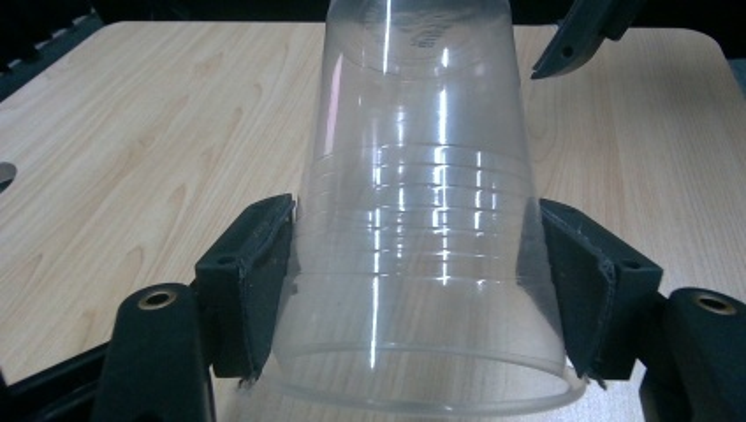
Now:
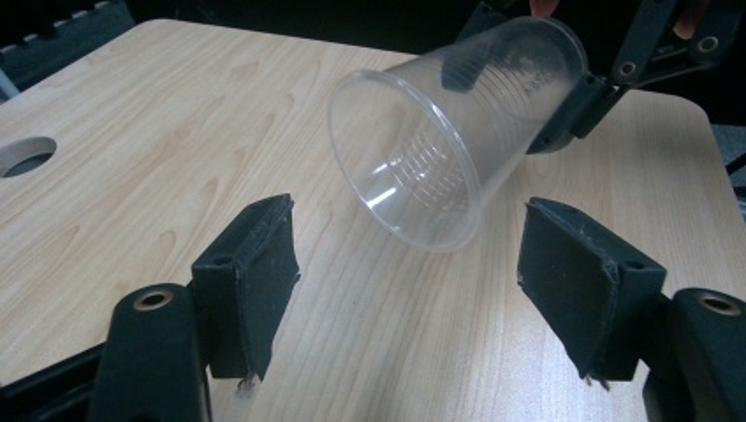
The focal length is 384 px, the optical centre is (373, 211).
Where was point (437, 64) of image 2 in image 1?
moved
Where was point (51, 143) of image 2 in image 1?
[11, 168]
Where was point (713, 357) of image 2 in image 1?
on the gripper
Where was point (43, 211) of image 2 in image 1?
[4, 243]
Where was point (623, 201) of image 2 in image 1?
[632, 153]
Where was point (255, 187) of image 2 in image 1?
[226, 188]
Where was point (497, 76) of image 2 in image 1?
moved
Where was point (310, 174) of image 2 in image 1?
[283, 167]
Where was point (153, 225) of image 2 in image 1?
[120, 244]
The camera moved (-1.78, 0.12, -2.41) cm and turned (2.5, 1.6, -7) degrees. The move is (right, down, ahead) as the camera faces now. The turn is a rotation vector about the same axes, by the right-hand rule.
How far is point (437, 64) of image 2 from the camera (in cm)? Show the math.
In image 1: it moved, so can't triangulate
Depth: about 12.1 cm
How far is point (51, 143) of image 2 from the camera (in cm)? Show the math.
In image 1: (11, 168)
Lens distortion: small
Corrected for the turn = (11, 168) rotated by (-2.5, -1.6, 7) degrees = (0, 139)
Shift in x = 0 - 51 = -51 px
Pixels from centre = 0 - 373 = -373 px
Depth = (focal length * move right - pixels from centre * move ahead) / shift = (384 * (-1.78) - (-373) * (-2.41)) / (-51) = (-683.52 - 898.93) / (-51) = -1582.45 / (-51) = 31.0 cm
